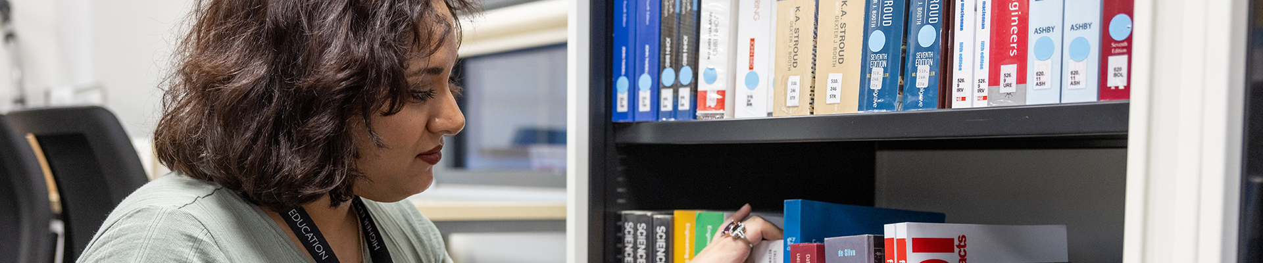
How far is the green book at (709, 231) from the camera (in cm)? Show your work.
Opposite edges: (727, 211), (693, 256)
Physical size ≈ 6.7 cm
Size in pixels = √((727 - 693)² + (256 - 211)²) = 56 px
Focal length ≈ 770 px
Distance from the camera = focal length × physical size / size in pixels = 770 × 6.7 / 56 = 92.1 cm
